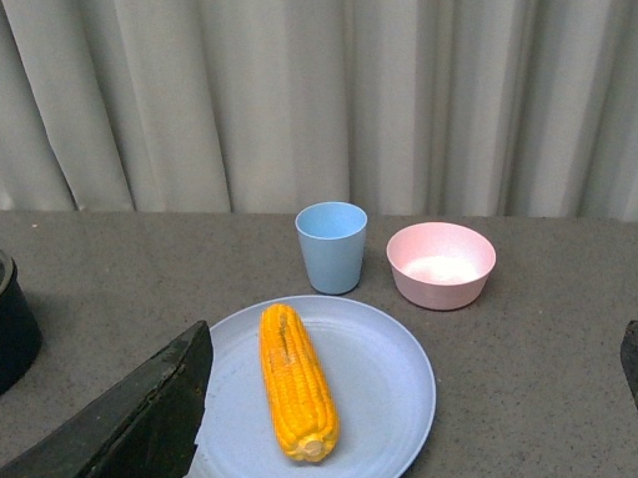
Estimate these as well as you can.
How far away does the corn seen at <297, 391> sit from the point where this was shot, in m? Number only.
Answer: 0.377
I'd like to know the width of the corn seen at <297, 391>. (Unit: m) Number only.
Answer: 0.046
